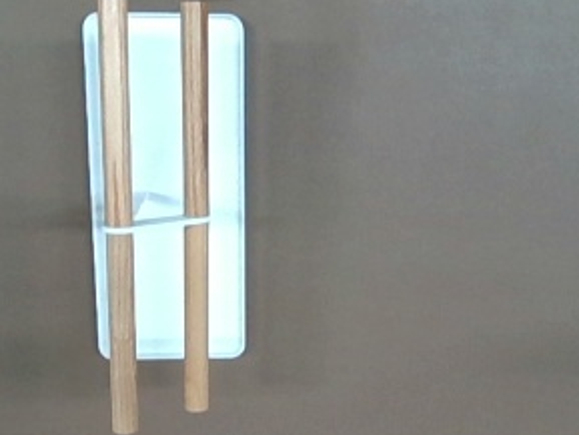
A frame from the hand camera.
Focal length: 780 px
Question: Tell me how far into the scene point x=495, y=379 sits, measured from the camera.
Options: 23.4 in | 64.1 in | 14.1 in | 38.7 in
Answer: 23.4 in

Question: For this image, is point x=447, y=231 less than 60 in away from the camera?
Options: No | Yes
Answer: Yes

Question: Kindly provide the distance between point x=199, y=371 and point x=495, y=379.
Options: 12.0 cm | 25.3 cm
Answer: 25.3 cm

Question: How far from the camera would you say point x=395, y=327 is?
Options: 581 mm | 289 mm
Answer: 581 mm

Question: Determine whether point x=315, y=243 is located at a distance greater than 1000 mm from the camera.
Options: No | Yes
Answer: No

